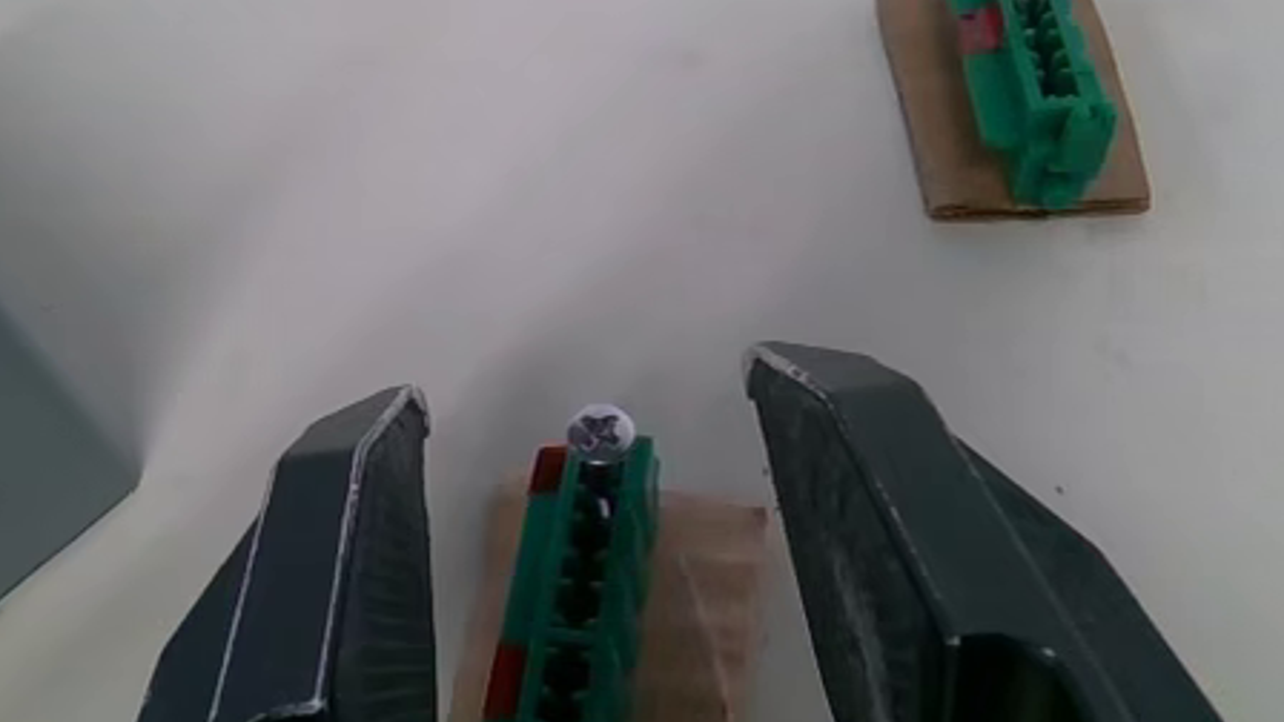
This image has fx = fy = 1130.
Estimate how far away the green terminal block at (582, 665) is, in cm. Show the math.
Physical span ≈ 1.2 cm
Edge pixels: (497, 654), (630, 672)
Span in pixels = √((630 − 497)² + (672 − 654)²) = 134 px
Distance = focal length × physical span / span in pixels = 1130 × 1.2 / 134 = 10.1 cm
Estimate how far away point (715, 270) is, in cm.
14.0
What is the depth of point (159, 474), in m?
0.14
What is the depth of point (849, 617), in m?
0.08
